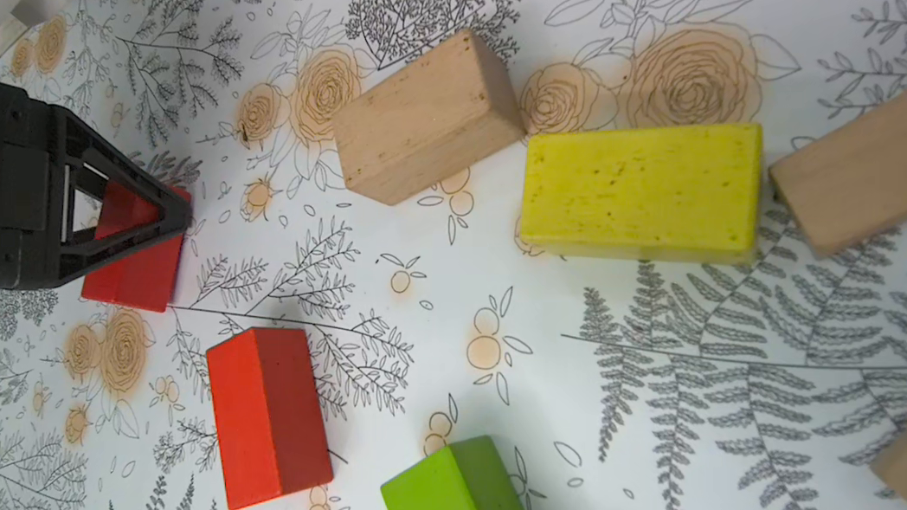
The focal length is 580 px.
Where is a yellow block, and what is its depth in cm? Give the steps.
Location: (655, 193)
Endpoints: (524, 193), (759, 193)
Span in the image = 759 - 524 = 235 px
True span ≈ 5.9 cm
Distance = focal length × true span / span in the image = 580 × 5.9 / 235 = 14.6 cm
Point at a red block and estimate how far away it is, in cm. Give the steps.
Location: (268, 416)
Endpoints: (215, 425), (319, 405)
Span in the image = √((319 - 215)² + (425 - 405)²) = 106 px
True span ≈ 4.1 cm
Distance = focal length × true span / span in the image = 580 × 4.1 / 106 = 22.4 cm
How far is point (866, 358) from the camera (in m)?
0.149
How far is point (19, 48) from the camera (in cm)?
42.5
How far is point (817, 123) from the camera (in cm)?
16.0
